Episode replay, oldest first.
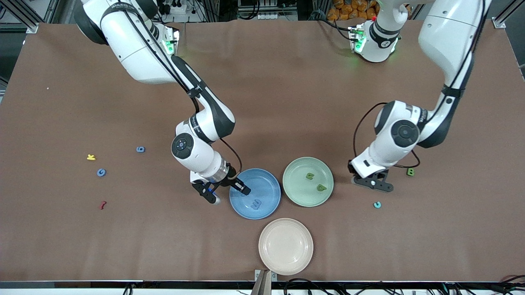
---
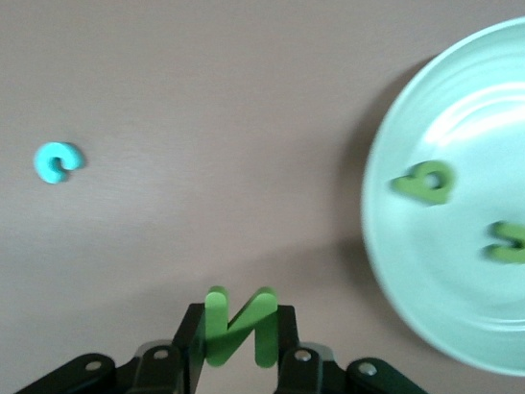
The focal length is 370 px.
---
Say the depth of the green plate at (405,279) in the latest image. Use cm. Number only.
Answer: 21.6
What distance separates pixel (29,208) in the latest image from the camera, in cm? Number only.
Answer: 23.4
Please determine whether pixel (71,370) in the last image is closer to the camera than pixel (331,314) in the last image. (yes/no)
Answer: Yes.
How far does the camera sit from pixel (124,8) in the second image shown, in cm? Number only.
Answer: 22.4
